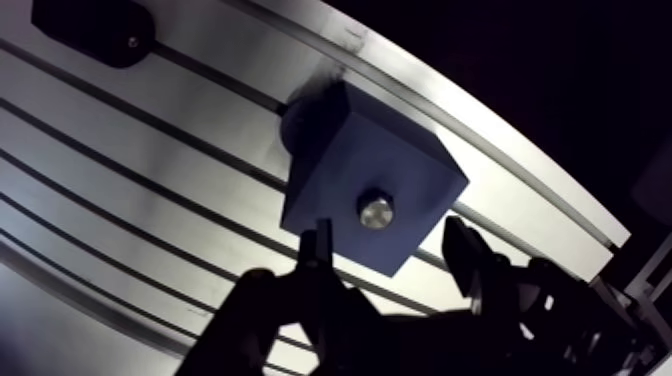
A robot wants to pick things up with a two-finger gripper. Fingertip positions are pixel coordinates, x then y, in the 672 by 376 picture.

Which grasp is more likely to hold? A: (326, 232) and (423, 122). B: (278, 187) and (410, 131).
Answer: A

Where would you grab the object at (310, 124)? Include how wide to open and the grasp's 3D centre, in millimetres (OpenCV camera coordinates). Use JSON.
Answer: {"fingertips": [[318, 230], [402, 105]], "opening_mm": 90, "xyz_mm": [20, -11, 213]}

